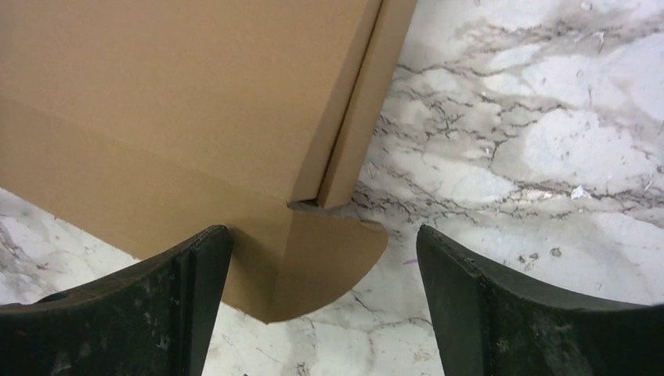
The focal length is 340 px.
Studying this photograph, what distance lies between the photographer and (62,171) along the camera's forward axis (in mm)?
192

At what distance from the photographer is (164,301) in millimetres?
92

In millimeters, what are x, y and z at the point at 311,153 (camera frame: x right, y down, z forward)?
(-10, -16, 152)

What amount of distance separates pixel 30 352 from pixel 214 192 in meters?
0.109

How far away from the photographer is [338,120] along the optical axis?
161 mm

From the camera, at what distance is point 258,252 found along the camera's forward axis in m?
0.152

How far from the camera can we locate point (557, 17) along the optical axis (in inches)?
7.84

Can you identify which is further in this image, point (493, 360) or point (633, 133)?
point (633, 133)

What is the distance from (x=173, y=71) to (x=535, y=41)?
20.8 cm

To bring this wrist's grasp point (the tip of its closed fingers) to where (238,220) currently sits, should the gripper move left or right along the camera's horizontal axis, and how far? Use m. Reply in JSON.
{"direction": "left", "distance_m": 0.039}

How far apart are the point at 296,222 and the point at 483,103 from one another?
0.467ft

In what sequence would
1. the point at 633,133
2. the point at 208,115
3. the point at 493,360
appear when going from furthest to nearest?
the point at 633,133 > the point at 208,115 > the point at 493,360

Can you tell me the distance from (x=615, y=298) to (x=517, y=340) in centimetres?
18.0

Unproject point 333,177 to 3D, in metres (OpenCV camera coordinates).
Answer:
(0.000, -0.006, 0.173)

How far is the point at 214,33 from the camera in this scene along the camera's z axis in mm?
166

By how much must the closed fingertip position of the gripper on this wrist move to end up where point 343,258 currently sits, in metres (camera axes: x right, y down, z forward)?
(0.010, 0.016, 0.023)

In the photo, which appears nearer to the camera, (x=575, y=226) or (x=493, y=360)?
(x=493, y=360)

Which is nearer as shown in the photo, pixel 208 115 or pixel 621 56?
pixel 208 115

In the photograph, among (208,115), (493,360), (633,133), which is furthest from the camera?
(633,133)

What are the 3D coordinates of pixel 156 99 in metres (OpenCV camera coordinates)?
(-0.092, -0.047, 0.175)

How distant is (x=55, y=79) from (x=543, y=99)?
0.292m

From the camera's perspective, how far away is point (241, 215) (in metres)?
0.155

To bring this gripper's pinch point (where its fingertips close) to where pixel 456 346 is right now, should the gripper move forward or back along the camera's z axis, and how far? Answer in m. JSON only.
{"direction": "back", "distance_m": 0.048}

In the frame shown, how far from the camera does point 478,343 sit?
0.280 feet

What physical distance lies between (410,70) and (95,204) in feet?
0.666

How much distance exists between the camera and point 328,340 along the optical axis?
0.237 m

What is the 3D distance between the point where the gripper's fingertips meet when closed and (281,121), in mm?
53
